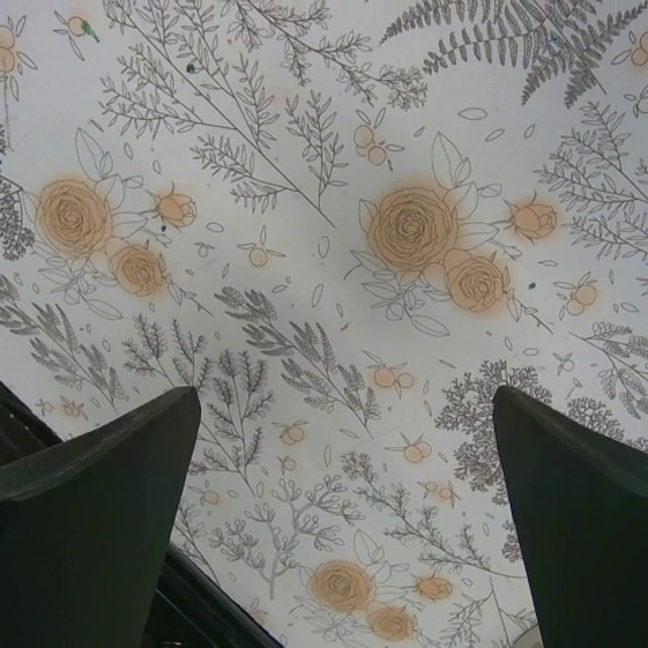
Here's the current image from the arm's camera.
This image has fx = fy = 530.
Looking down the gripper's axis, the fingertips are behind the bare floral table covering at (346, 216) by 12.4 cm.
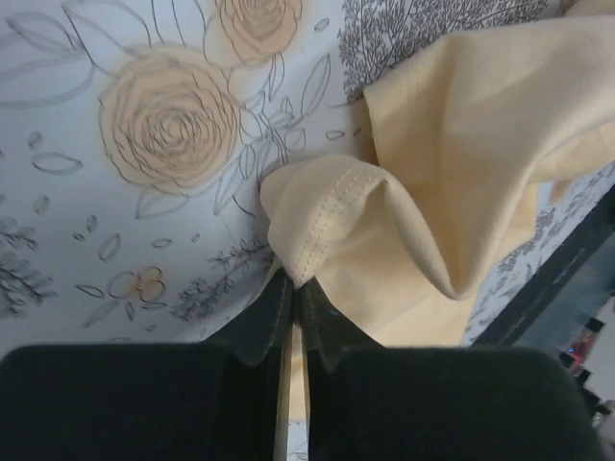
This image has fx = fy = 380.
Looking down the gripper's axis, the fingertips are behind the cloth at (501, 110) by 3.1 cm.
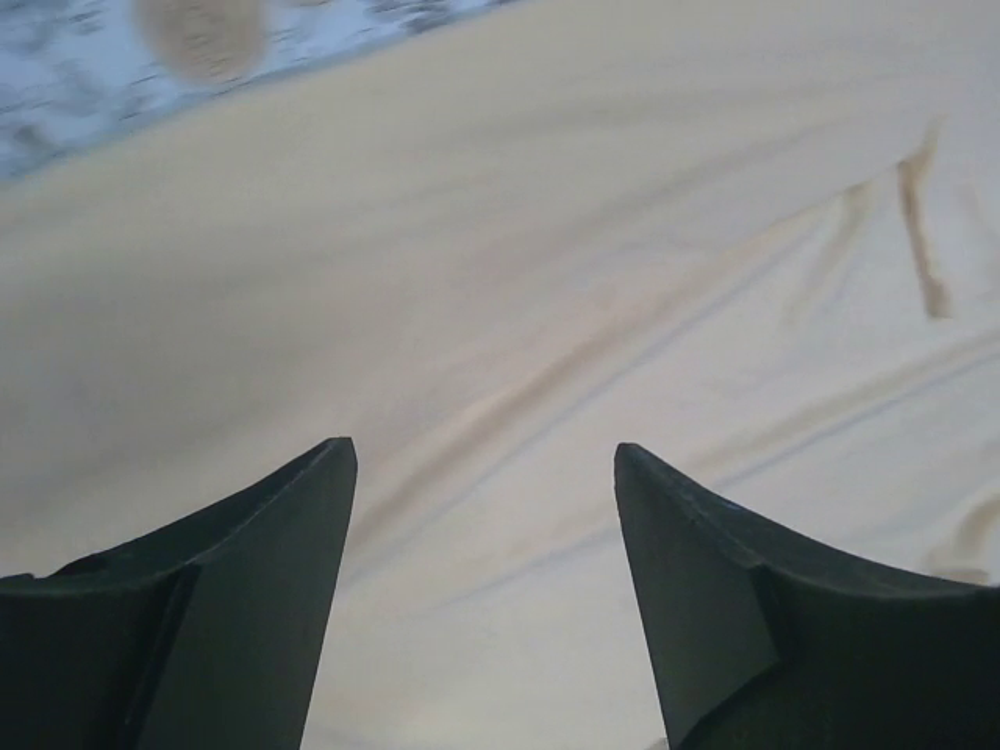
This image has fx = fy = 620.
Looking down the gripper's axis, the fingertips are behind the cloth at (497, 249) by 11.7 cm.
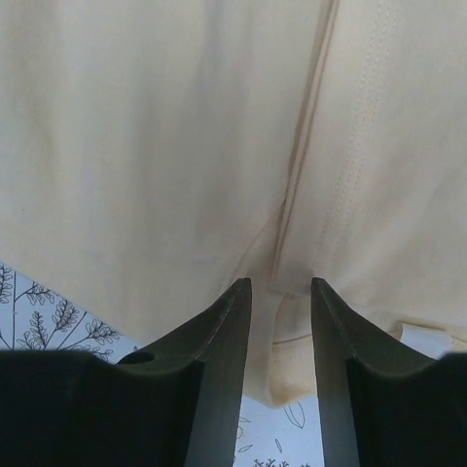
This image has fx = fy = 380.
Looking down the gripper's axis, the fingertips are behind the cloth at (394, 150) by 4.2 cm.
